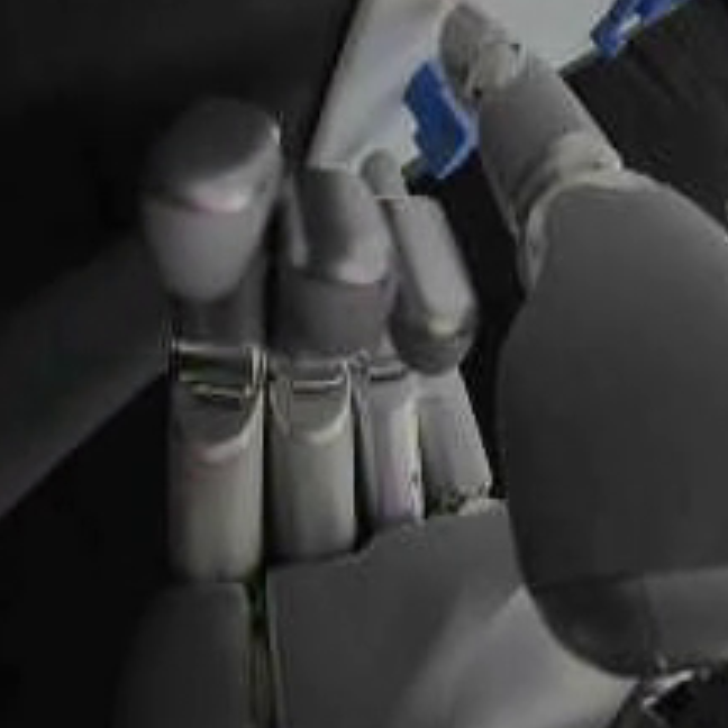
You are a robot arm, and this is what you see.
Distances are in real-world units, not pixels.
direct distance point column 240, row 18–point column 99, row 372	11.7 cm
point column 116, row 247 camera distance	10.6 cm
depth to point column 581, row 18	19.2 cm
point column 116, row 247 to point column 143, row 365 straight line	8.1 cm
